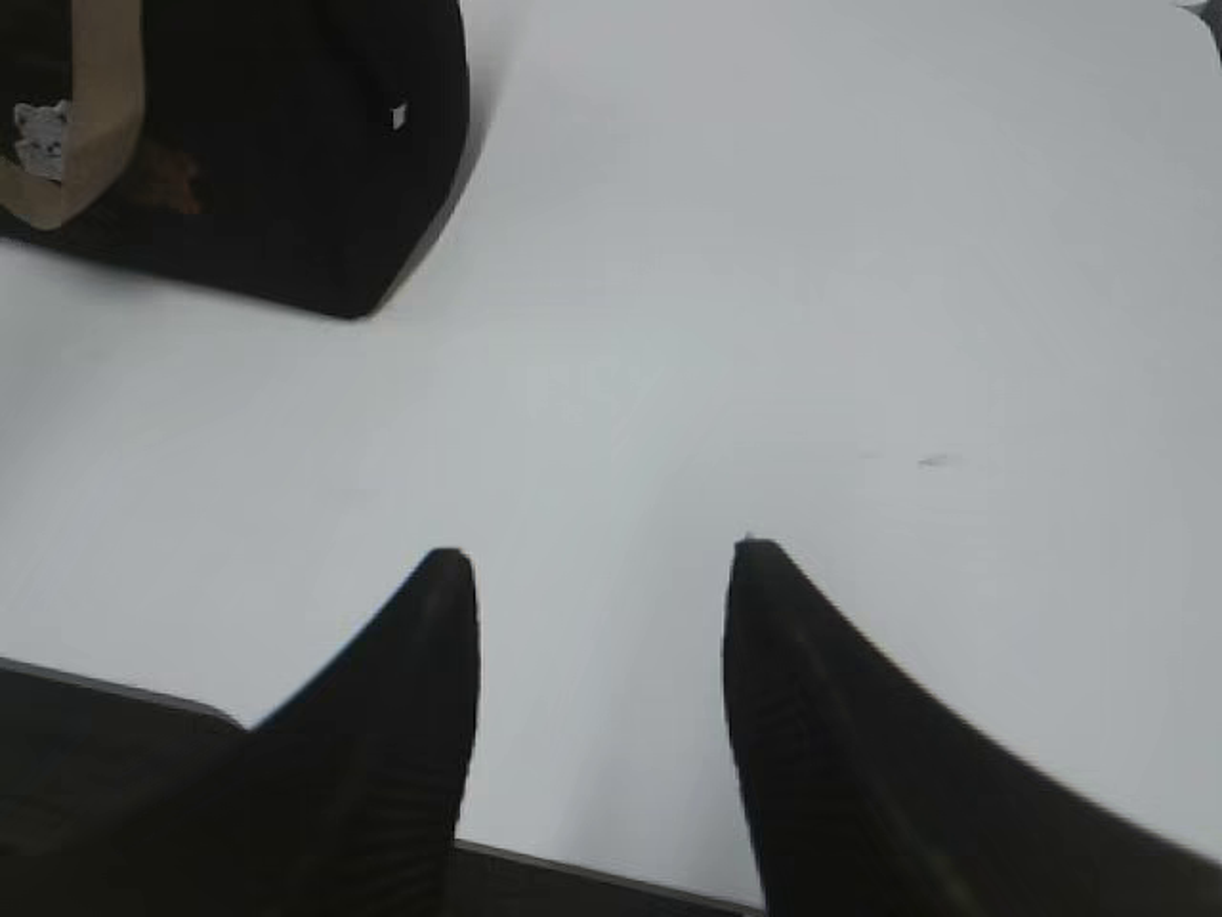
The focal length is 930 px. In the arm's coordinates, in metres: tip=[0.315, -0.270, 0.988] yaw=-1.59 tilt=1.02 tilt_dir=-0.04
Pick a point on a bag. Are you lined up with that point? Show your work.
Bag: at (287, 134)
Spot straight below the gripper: (582, 878)
Offset right in the image ≈ -0.105 m
Offset up in the image ≈ 0.228 m
Image right, in the arm's axes = (cos(yaw), sin(yaw)) = (cos(-1.59), sin(-1.59)) = (-0.019, -1.000)
Image up, in the arm's axes = (-sin(yaw), cos(yaw)) = (1.000, -0.019)
Move = offset right × image right + offset up × image up = -0.105 × (-0.019, -1.000) + 0.228 × (1.000, -0.019) = (0.230, 0.101) m
Target = tip + move = (0.315, -0.270) + (0.230, 0.101) = (0.545, -0.169) m
Distance to move = √(0.230² + 0.101²) = 0.251 m
Lined up (within 0.02 m)? 0.251 ≥ 0.02, so no
